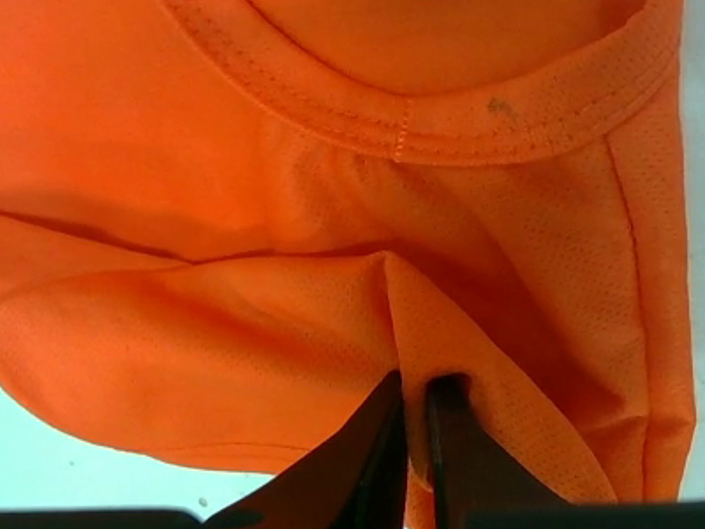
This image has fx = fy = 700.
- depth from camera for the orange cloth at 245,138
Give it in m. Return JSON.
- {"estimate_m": 0.154}
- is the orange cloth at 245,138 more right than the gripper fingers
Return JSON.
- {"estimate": false}
